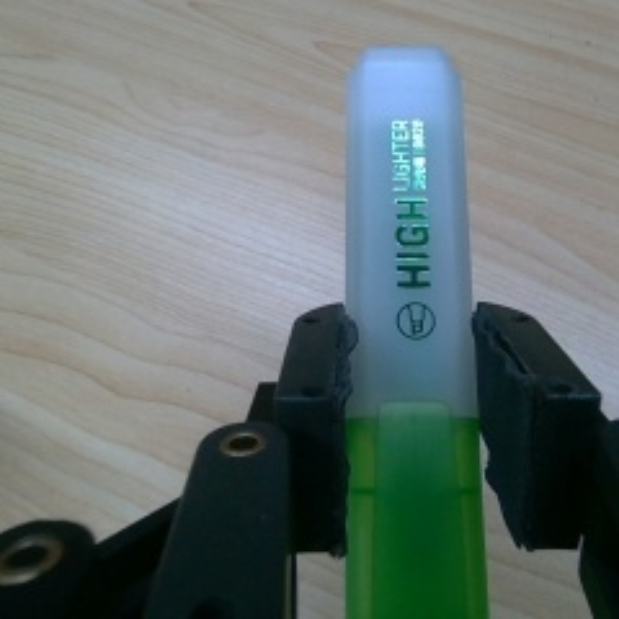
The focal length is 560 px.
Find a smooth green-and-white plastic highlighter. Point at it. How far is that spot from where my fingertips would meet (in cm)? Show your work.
Where the fingertips would meet: at (407, 341), depth: about 11.2 cm
Smooth green-and-white plastic highlighter: at (413, 478), depth: about 8.4 cm
Ahead = object depth - fingertip depth = 8.4 - 11.2 = -2.8 cm
Right of the fingertips: about -0.1 cm
Down from the fingertips: about 1.9 cm
Straight-line distance = sqrt(ahead^2 + right^2 + down^2) = sqrt((-2.8)^2 + (-0.1)^2 + 1.9^2) = 3.4 cm
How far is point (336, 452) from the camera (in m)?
0.074
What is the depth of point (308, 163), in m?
0.239
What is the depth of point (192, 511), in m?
0.057
